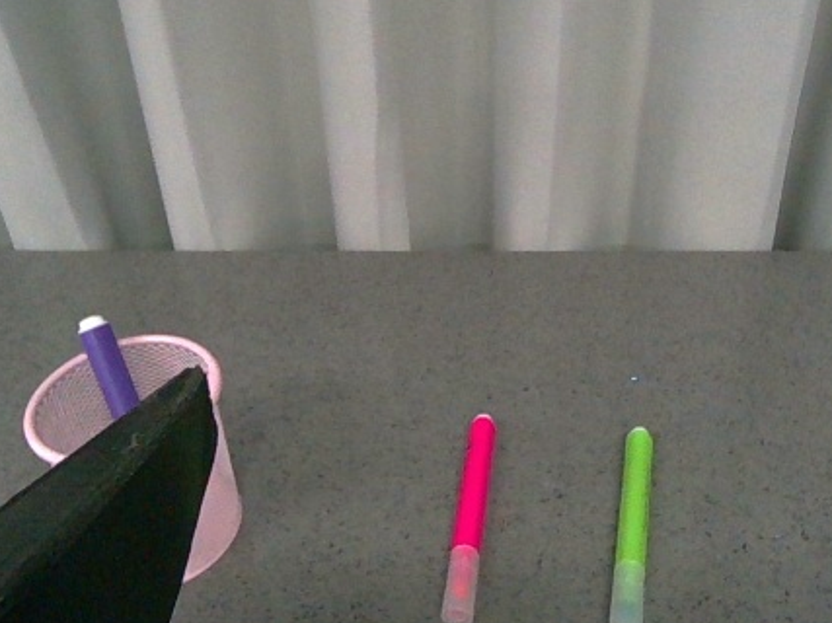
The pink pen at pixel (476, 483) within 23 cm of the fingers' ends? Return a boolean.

false

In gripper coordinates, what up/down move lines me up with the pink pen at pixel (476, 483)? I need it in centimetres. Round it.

27 cm down

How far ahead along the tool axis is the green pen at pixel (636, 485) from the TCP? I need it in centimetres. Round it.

22 cm

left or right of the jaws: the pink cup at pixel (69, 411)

left

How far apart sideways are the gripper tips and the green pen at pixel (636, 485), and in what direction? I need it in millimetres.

91 mm right

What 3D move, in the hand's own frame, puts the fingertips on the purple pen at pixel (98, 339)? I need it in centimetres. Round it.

16 cm left, then 14 cm down, then 18 cm forward

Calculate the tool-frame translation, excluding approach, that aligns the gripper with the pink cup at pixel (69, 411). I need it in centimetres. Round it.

20 cm left, then 21 cm down

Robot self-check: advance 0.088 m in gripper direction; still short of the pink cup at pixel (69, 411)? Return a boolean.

true

